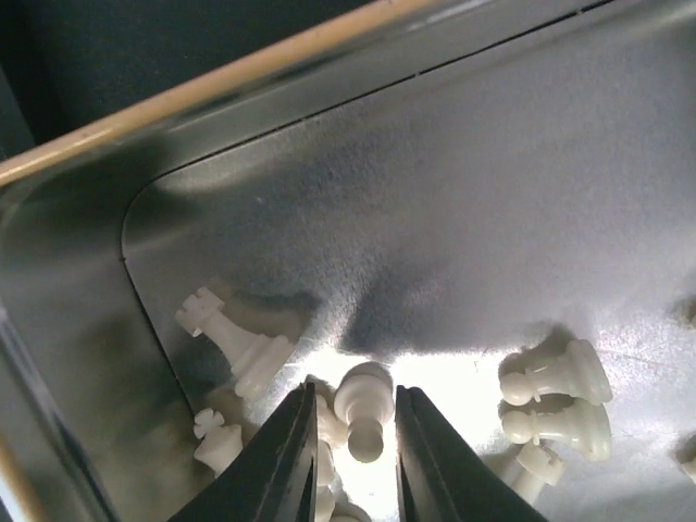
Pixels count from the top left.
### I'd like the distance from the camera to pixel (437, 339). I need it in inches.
around 4.4 in

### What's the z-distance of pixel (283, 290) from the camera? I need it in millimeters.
around 110 mm

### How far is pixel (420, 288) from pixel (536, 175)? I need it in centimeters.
around 4.0 cm

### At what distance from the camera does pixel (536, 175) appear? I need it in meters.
around 0.103 m

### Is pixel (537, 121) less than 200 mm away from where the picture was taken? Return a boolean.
true

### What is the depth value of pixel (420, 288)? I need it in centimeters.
around 10.9 cm

